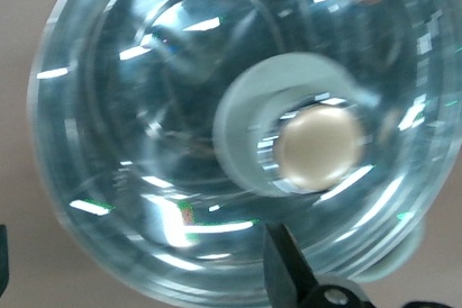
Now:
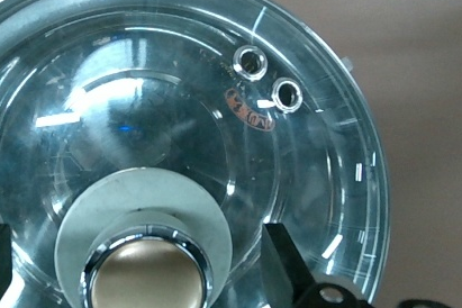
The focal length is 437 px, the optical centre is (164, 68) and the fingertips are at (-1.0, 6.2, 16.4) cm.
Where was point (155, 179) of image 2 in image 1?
[291, 60]
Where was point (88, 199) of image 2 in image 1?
[240, 92]
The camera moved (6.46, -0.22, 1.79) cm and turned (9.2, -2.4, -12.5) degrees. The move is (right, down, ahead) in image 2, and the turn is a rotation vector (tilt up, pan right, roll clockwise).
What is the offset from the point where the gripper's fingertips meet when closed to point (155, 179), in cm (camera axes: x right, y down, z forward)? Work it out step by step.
Same point in image 1: (291, 60)
Lens distortion: small
Without the rotation = (291, 60) rotated by (-9.2, 2.4, 12.5) degrees = (304, 161)
Parallax in x = 304 − 155 = 149 px
Pixels from centre = 304 − 164 = 140 px
Depth = (focal length × move right − pixels from centre × move ahead) / parallax = (437 × 6.46 − 140 × 1.79) / 149 = (2823.02 − 250.6) / 149 = 2572.42 / 149 = 17.3 cm
Right of the camera = (x − centre x) × depth / focal length = (155 − 164) × 17.3 / 437 = -0.4 cm
Down from the camera = (y − centre y) × depth / focal length = (179 − 68) × 17.3 / 437 = 4.4 cm
From the fingertips = (right, down, depth) − fingertips = (-0.4, 4.4, 17.3) − (-1.0, 6.2, 16.4) = (0.6, -1.8, 0.9) cm
Is that point where the fingertips would close? maybe
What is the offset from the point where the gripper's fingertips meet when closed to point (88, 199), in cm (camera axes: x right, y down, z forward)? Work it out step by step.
Same point in image 1: (240, 92)
Lens distortion: small
Without the rotation = (240, 92) rotated by (-9.2, 2.4, 12.5) degrees = (246, 182)
Parallax in x = 246 − 88 = 158 px
Pixels from centre = 246 − 164 = 82 px
Depth = (focal length × move right − pixels from centre × move ahead) / parallax = (437 × 6.46 − 82 × 1.79) / 158 = (2823.02 − 146.78) / 158 = 2676.24 / 158 = 16.9 cm
Right of the camera = (x − centre x) × depth / focal length = (88 − 164) × 16.9 / 437 = -2.9 cm
Down from the camera = (y − centre y) × depth / focal length = (199 − 68) × 16.9 / 437 = 5.1 cm
From the fingertips = (right, down, depth) − fingertips = (-2.9, 5.1, 16.9) − (-1.0, 6.2, 16.4) = (-1.9, -1.1, 0.5) cm
Is that point where the fingertips would close? maybe
